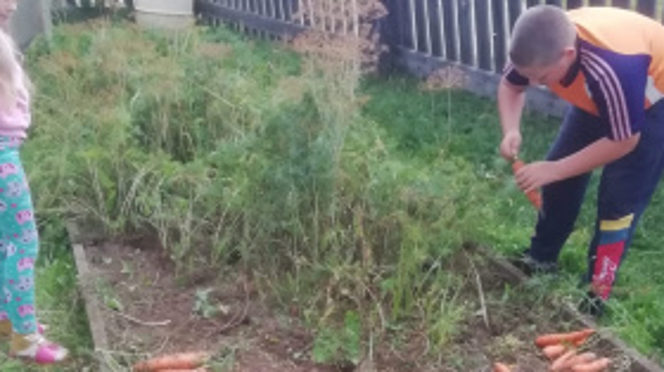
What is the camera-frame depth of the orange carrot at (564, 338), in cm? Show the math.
Edge pixels: (534, 342), (594, 333)
Actual size across the view ≈ 29.0 cm
Size in the image = √((594 - 534)² + (342 - 333)²) = 61 px
Focal length ≈ 880 px
Depth = focal length · actual size / size in the image = 880 · 29.0 / 61 = 418.4 cm
